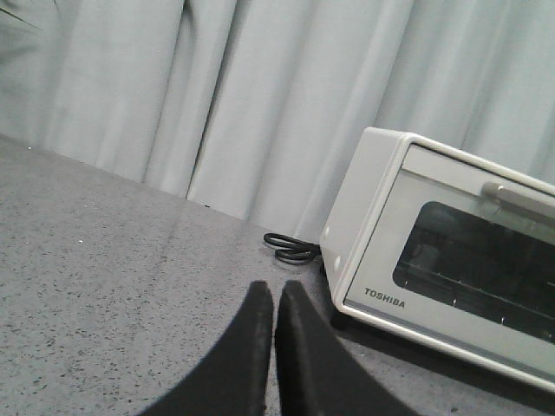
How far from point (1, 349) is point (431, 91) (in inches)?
25.13

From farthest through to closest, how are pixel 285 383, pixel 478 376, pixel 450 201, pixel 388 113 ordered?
pixel 388 113, pixel 478 376, pixel 450 201, pixel 285 383

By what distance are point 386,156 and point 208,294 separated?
0.719 feet

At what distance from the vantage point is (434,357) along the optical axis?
0.441 metres

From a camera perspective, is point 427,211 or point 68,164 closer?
point 427,211

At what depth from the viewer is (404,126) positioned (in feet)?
2.298

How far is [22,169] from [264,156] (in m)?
0.345

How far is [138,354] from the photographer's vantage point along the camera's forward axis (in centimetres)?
29.5

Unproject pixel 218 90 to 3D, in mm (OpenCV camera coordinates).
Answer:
(-94, -157, 679)

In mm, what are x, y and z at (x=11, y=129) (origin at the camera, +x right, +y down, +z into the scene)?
(-431, -96, 693)

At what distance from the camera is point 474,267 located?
40.0 centimetres

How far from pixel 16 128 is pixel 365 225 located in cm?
59.8

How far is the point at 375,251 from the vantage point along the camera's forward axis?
404mm

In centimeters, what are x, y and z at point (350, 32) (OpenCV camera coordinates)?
(11.5, -24.7, 67.5)

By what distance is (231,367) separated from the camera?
6.9 centimetres

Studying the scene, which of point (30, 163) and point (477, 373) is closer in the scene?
point (477, 373)

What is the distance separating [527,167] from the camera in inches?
26.57

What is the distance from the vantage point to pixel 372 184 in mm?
430

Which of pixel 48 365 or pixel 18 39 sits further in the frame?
pixel 18 39

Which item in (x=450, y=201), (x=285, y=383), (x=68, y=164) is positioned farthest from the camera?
(x=68, y=164)

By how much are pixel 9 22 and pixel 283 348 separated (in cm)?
76.7

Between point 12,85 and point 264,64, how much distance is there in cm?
40.1

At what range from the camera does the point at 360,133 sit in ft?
2.221
